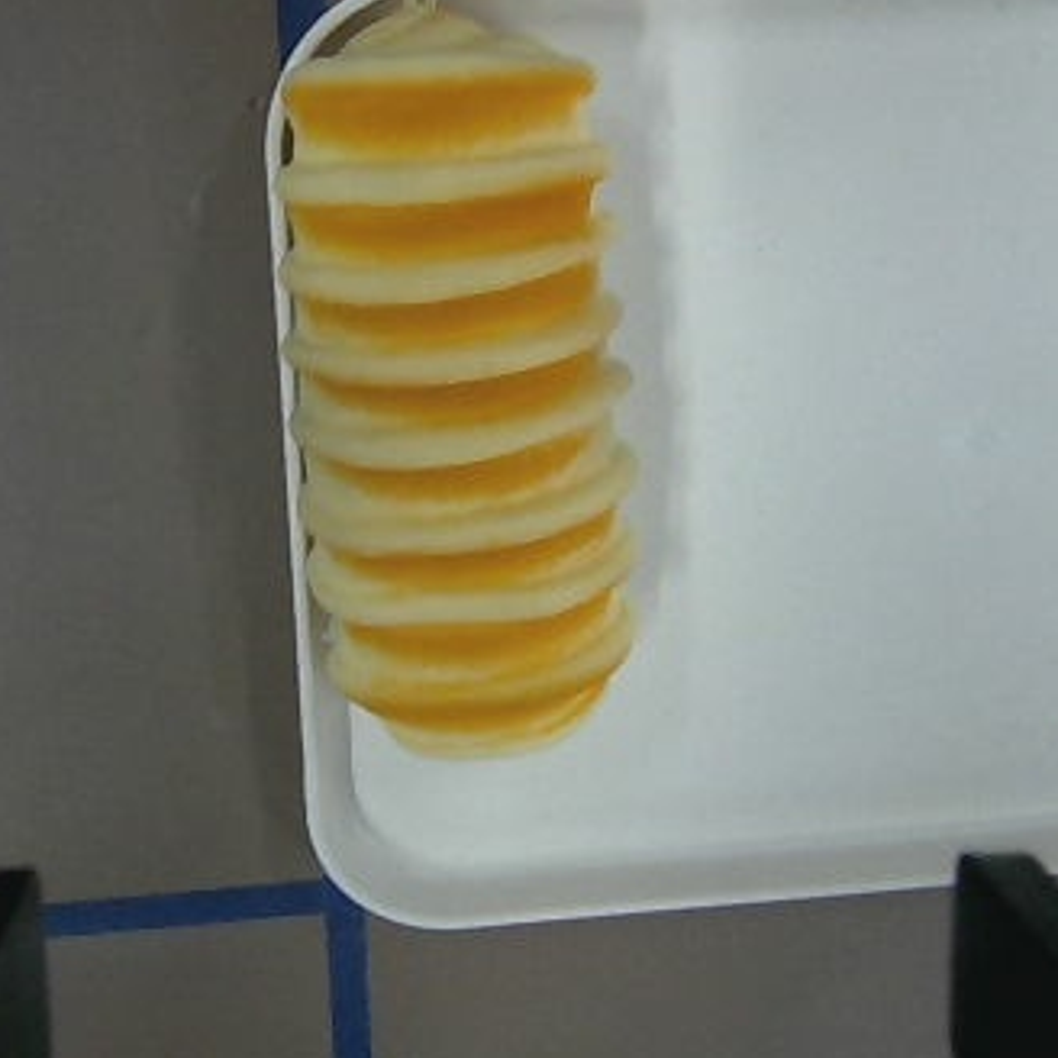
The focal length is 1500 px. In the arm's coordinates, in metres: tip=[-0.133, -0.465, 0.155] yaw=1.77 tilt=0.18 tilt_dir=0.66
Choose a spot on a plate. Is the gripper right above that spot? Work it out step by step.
Plate: pixel (1004, 259)
Where the gripper would land: (385, 482)
Error right in the image ≈ 0.136 m
Error up in the image ≈ 0.029 m
Image right, in the arm's axes = (cos(yaw), sin(yaw)) = (cos(1.77), sin(1.77)) = (-0.198, 0.980)
Image up, in the arm's axes = (-sin(yaw), cos(yaw)) = (-0.980, -0.198)
Move = error right * image right + error up * image up = 0.136 * (-0.198, 0.980) + 0.029 * (-0.980, -0.198) = (-0.055, 0.128) m
Goal = tip + move = (-0.133, -0.465) + (-0.055, 0.128) = (-0.188, -0.337) m
Length of the move = sqrt((-0.055)^2 + 0.128^2) = 0.139 m
Lined up (within 0.02 m)? 0.139 >= 0.02, so no
